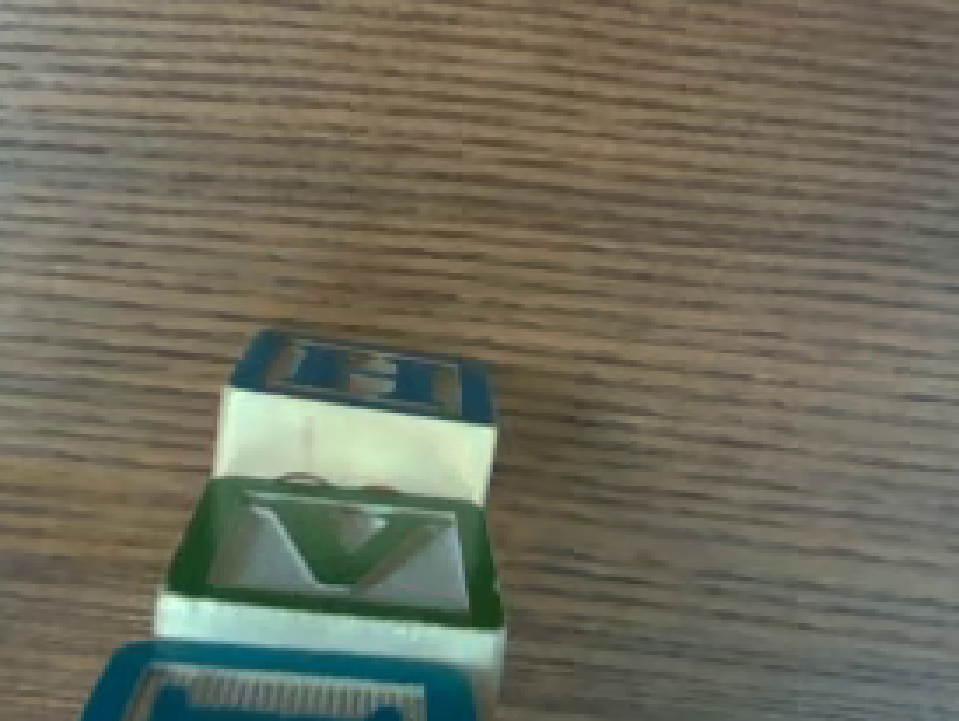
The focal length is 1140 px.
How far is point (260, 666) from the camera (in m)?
0.091
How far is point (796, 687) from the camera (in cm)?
16.1
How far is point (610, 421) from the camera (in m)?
0.151
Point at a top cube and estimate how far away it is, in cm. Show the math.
Position in the image: (355, 414)
Edges: (224, 400), (495, 429)
Apparent span = sqrt((495 - 224)^2 + (429 - 400)^2) = 273 px
Actual span: about 2.9 cm
Distance from the camera = focal length * actual span / apparent span = 1140 * 2.9 / 273 = 12.1 cm
